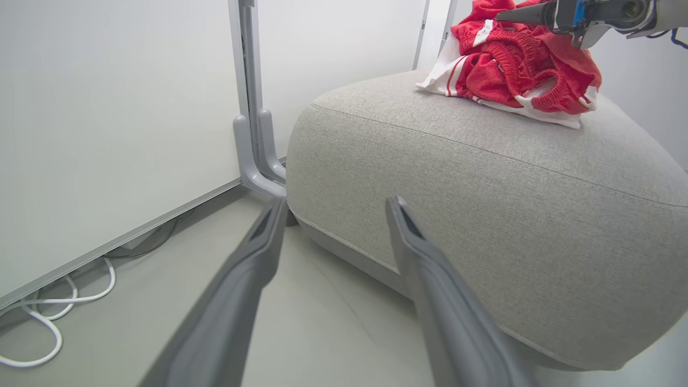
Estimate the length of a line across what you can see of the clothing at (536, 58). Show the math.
True span ≈ 20.4 cm
Opposite edges: (450, 36), (600, 75)
Span in the image = sqrt((600 - 450)^2 + (75 - 36)^2) = 155 px
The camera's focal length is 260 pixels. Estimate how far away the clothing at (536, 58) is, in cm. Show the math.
Distance = focal length * true span / span in the image = 260 * 20.4 / 155 = 34.2 cm
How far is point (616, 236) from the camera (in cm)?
24.3
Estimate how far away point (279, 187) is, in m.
0.703
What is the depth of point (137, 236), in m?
0.568
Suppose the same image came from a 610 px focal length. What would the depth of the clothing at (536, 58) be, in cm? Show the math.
Distance = focal length * true span / span in the image = 610 * 20.4 / 155 = 80.3 cm
